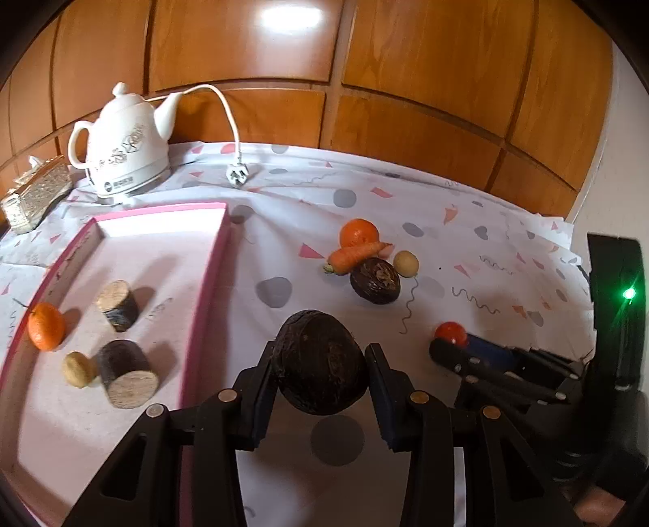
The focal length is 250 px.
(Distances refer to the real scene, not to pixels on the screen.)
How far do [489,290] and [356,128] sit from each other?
13.86 inches

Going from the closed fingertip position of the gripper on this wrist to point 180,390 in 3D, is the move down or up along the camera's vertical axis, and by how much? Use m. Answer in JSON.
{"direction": "down", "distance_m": 0.019}

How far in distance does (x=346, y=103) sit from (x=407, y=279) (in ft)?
1.116

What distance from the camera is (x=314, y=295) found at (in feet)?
0.655

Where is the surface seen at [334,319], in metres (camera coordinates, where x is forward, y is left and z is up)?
(0.112, -0.006, -0.017)

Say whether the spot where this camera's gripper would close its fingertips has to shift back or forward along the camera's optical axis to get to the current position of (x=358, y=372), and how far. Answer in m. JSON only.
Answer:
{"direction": "back", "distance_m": 0.029}

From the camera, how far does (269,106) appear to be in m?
0.358

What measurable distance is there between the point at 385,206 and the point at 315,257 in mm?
149

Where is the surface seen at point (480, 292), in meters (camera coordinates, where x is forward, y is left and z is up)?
(0.244, -0.180, -0.011)

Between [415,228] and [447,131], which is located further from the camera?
[447,131]

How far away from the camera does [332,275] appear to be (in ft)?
0.722

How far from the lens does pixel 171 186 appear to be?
299 mm

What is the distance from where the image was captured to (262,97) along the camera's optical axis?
1.135 ft

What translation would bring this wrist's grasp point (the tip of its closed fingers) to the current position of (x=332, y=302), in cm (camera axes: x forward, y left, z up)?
(6.8, -0.8, 1.9)

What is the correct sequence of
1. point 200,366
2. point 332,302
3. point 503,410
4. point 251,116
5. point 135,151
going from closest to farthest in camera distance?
point 503,410 < point 200,366 < point 332,302 < point 135,151 < point 251,116

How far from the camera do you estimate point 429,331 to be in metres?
0.193

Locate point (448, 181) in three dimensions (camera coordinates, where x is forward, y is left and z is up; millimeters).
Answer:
(428, -255, 204)

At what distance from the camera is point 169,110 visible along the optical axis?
0.862 ft

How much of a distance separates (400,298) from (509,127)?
49.6 centimetres

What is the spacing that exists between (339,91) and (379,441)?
1.596ft

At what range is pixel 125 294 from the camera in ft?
0.447

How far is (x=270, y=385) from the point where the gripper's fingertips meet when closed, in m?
0.044

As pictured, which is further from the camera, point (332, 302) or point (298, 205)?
point (298, 205)

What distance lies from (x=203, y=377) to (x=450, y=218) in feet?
1.188

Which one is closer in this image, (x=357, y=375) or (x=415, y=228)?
(x=357, y=375)

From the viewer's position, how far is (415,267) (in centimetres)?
23.3

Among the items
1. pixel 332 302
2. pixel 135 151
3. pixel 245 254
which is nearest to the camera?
pixel 332 302
